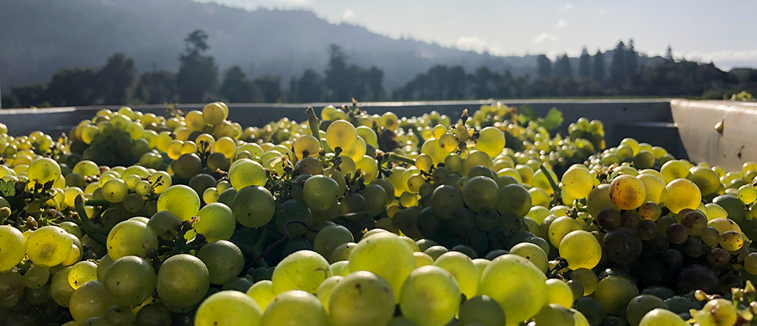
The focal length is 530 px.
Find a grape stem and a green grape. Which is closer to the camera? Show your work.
Grape stem: at (88, 222), depth ≈ 21.1 cm
Green grape: at (384, 258), depth ≈ 12.8 cm
Comparison: 12.8 < 21.1
Answer: green grape
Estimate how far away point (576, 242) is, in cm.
18.9
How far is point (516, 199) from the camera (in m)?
0.22
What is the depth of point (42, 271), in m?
0.19
